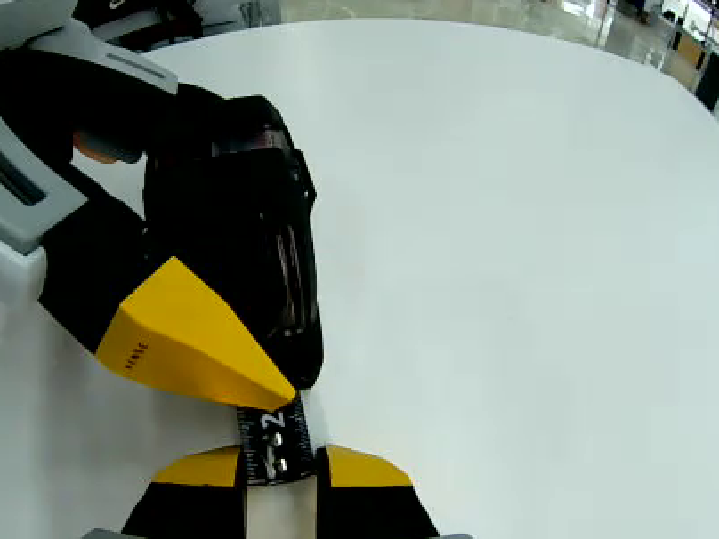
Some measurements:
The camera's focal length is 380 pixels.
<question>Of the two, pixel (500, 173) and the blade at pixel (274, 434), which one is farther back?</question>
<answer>In this photo, of pixel (500, 173) and the blade at pixel (274, 434), the more distant one is pixel (500, 173).</answer>
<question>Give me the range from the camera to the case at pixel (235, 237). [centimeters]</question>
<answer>The case at pixel (235, 237) is at a depth of 10.2 cm.</answer>
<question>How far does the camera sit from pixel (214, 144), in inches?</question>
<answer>From the lens, pixel (214, 144) is about 4.4 in away.</answer>
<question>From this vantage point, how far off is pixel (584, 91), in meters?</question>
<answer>In camera coordinates, pixel (584, 91) has a depth of 0.354 m.</answer>
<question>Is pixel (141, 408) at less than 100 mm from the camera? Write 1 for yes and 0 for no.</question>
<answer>0</answer>
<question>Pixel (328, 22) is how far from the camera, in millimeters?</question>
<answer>Pixel (328, 22) lies at roughly 389 mm from the camera.</answer>
